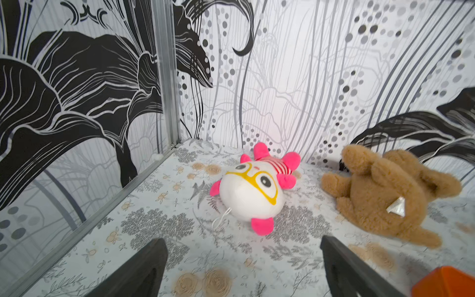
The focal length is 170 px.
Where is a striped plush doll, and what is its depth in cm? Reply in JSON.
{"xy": [249, 187], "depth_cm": 28.4}
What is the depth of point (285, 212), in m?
0.346
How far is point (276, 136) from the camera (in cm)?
51.1
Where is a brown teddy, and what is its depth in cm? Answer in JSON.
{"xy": [393, 176], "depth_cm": 29.2}
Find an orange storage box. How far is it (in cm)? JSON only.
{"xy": [436, 282], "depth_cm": 22.1}
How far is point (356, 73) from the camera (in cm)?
39.5
